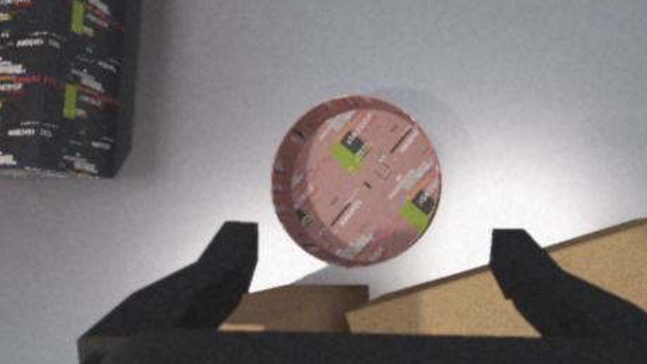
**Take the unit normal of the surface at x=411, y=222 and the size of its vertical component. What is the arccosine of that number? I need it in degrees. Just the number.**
0

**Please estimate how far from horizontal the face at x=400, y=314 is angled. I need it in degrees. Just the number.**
0

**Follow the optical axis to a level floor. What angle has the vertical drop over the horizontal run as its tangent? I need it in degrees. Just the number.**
73

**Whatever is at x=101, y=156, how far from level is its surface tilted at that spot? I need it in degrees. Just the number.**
90

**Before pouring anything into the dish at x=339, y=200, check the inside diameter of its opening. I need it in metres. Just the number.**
0.097

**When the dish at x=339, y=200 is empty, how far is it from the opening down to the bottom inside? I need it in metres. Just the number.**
0.031

